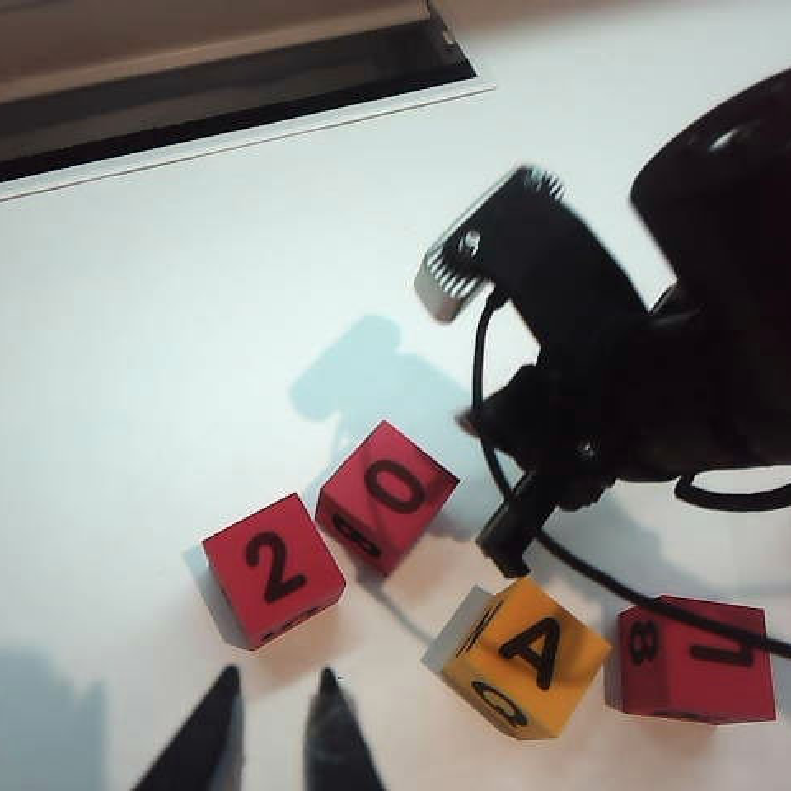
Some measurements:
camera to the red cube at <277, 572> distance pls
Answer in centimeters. 34.5 cm.
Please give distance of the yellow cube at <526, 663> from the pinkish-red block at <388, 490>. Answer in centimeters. 10.0 cm.
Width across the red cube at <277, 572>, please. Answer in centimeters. 5.0 cm.
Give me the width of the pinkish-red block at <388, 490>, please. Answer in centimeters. 5.0 cm.
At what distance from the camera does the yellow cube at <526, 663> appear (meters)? 0.340 m.
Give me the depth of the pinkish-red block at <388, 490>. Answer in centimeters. 36.2 cm.
